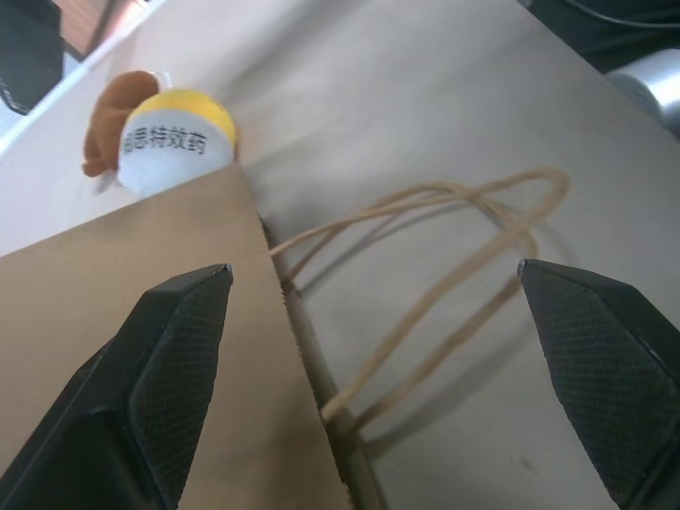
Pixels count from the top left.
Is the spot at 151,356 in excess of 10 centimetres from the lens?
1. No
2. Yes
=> 1. No
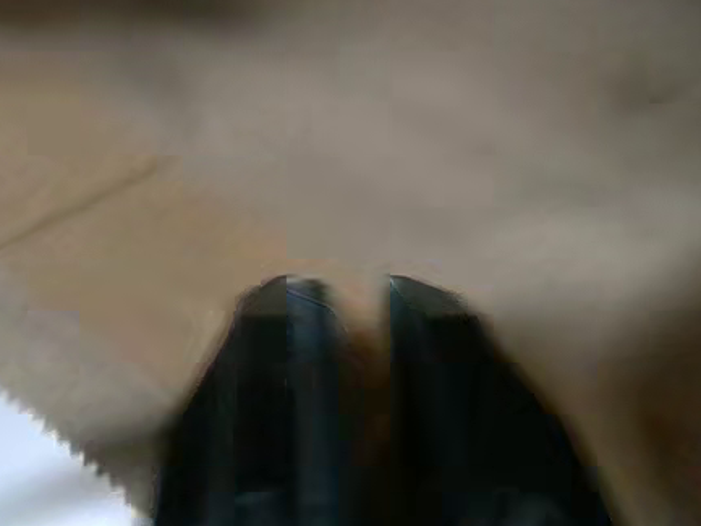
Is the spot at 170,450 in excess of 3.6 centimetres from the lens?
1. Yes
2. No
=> 1. Yes
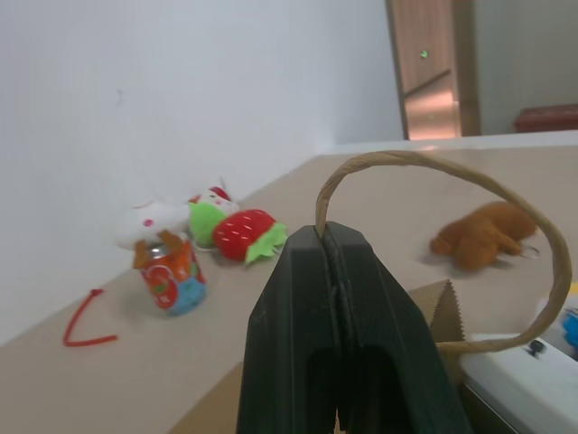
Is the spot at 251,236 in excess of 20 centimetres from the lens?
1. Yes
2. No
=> 1. Yes
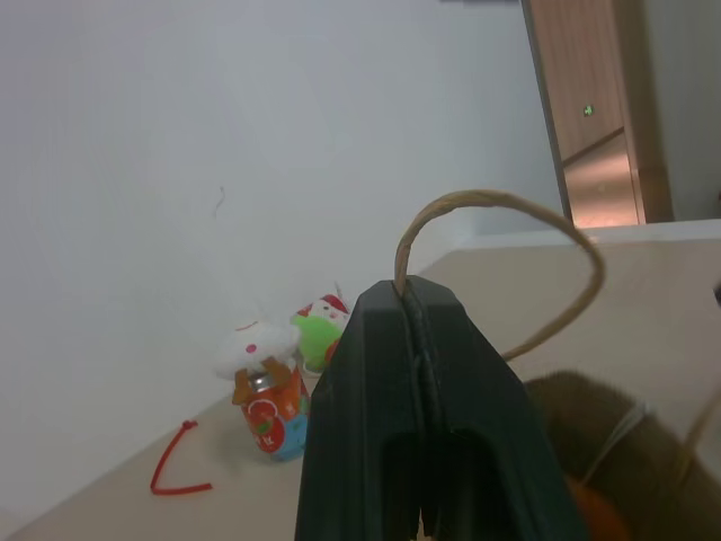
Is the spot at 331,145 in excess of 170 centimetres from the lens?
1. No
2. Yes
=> 1. No
